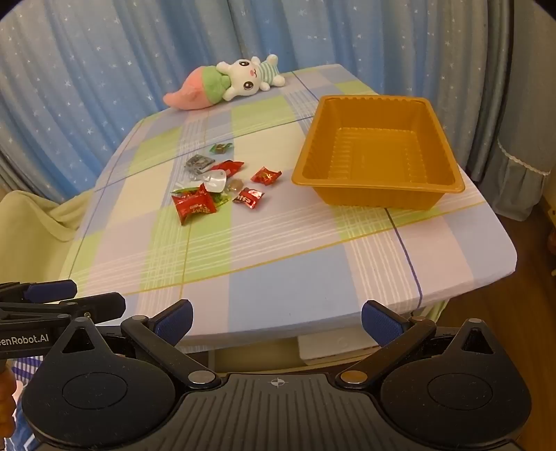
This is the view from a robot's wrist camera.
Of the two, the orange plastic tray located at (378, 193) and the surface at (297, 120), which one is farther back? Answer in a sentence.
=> Between the orange plastic tray located at (378, 193) and the surface at (297, 120), the greater distance from the camera belongs to the surface at (297, 120).
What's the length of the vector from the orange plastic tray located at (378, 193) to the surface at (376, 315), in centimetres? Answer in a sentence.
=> The distance of the orange plastic tray located at (378, 193) from the surface at (376, 315) is about 22.6 cm.
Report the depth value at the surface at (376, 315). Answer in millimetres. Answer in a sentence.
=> From where the picture was taken, the surface at (376, 315) is about 110 mm away.
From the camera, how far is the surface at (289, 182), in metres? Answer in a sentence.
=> From where the picture was taken, the surface at (289, 182) is about 0.414 m away.
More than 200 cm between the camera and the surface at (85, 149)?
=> no
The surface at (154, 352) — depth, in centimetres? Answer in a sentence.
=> Looking through the camera, the surface at (154, 352) is about 6.6 cm away.
